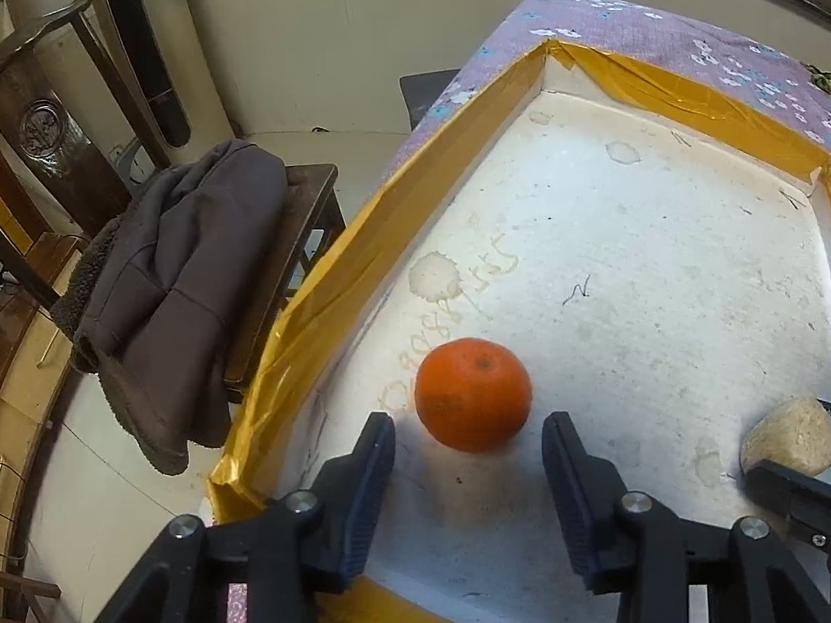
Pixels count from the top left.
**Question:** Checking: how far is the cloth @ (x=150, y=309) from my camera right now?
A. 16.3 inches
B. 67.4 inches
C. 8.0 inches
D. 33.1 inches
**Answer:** A

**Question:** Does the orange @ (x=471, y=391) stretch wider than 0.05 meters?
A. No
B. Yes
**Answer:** A

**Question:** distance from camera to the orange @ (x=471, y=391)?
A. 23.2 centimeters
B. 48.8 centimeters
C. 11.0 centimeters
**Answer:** C

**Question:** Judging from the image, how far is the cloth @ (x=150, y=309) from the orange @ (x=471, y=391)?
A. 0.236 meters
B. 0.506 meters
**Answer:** B

